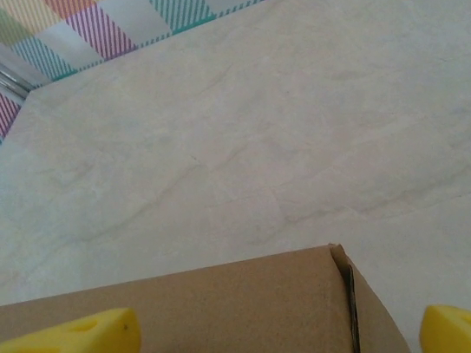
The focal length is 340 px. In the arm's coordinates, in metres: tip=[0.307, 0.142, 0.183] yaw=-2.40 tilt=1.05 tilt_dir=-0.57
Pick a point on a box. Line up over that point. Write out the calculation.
Box: pixel (225, 325)
Spot straight below the gripper: (281, 325)
Offset right in the image ≈ -0.020 m
Offset up in the image ≈ 0.002 m
Image right, in the arm's axes = (cos(yaw), sin(yaw)) = (cos(-2.40), sin(-2.40)) = (-0.737, -0.675)
Image up, in the arm's axes = (-sin(yaw), cos(yaw)) = (0.675, -0.737)
Move = offset right · image right + offset up · image up = -0.020 · (-0.737, -0.675) + 0.002 · (0.675, -0.737) = (0.016, 0.012) m
New position = tip + move = (0.307, 0.142) + (0.016, 0.012) = (0.323, 0.154) m
Distance to move = √(0.016² + 0.012²) = 0.02000 m
Lined up before moving (within 0.02 m)? 0.02000 ≥ 0.02, so no
